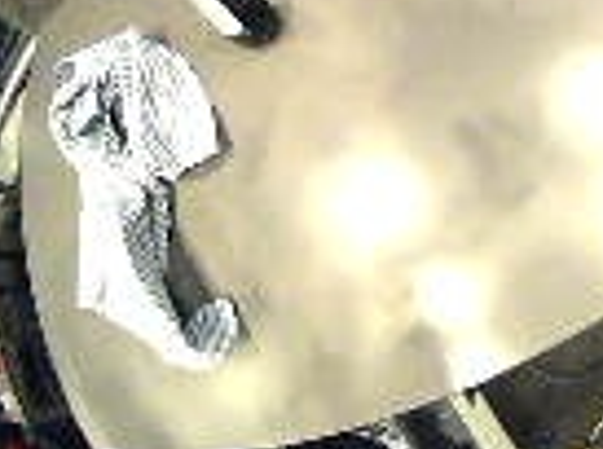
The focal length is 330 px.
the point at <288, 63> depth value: 335 mm
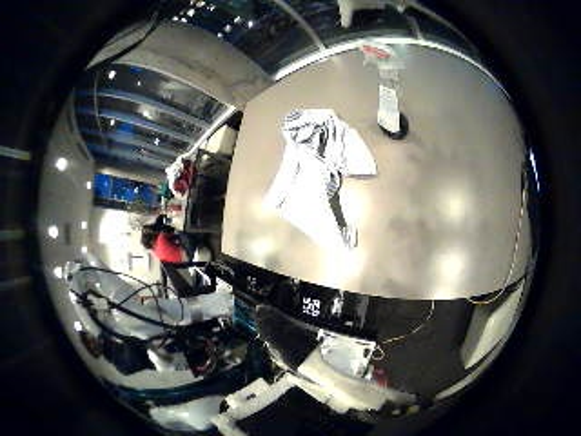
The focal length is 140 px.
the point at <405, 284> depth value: 223 mm
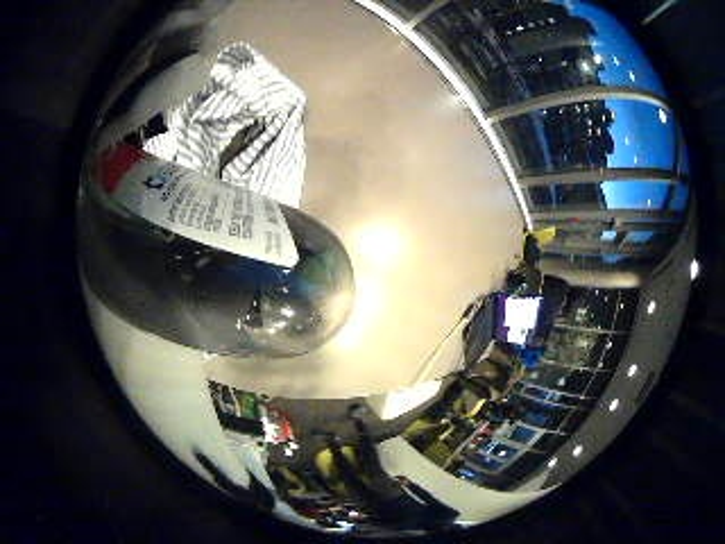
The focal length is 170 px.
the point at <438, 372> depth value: 464 mm
